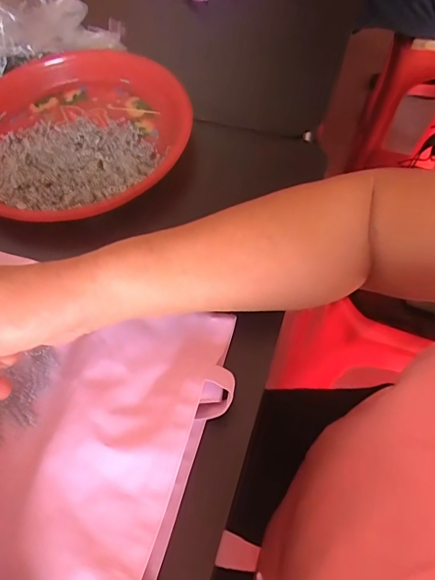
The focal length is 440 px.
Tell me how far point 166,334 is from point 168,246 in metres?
0.082

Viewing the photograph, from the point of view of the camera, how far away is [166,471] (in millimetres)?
272

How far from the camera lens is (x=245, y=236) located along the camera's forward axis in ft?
0.970

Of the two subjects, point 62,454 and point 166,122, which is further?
point 166,122

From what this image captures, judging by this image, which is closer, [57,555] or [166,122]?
[57,555]

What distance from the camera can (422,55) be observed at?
1026 millimetres

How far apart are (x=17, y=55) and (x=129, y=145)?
18.2 centimetres

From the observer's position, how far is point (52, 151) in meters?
0.422

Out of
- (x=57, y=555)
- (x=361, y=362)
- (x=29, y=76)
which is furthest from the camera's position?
(x=361, y=362)

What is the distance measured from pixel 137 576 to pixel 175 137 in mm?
359

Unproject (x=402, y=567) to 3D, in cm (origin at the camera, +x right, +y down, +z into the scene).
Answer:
(8.8, 13.2, 21.8)

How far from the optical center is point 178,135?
423 millimetres

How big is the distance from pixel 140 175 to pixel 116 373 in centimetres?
19.2

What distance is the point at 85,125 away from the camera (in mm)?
451

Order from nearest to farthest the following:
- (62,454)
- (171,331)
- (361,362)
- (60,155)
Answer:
(62,454) < (171,331) < (60,155) < (361,362)

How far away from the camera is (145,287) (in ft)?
0.887

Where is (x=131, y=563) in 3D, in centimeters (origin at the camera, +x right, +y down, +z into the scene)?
(-4.9, 15.4, 24.8)

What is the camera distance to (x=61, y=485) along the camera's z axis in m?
0.271

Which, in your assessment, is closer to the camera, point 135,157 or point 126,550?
point 126,550

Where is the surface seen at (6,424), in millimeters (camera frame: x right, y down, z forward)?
(-151, 96, 307)

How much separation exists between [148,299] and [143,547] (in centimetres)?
14.3

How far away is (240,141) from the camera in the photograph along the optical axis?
44.4 centimetres

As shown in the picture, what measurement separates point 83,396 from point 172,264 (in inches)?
4.45
